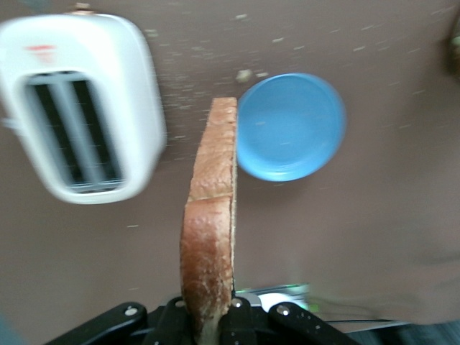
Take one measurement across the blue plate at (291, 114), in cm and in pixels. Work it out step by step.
Actual size: about 19.3 cm
Edge pixels: (291, 74), (291, 180)
Size in pixels = 180 - 74 = 106 px
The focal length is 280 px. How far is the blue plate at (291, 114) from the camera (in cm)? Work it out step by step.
Distance from the camera = focal length * actual size / size in pixels = 280 * 19.3 / 106 = 51.0 cm
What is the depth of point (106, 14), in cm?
39.7
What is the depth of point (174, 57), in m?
0.437
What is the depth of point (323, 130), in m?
0.504
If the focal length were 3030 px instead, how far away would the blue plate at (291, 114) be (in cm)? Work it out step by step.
Distance from the camera = focal length * actual size / size in pixels = 3030 * 19.3 / 106 = 551.7 cm
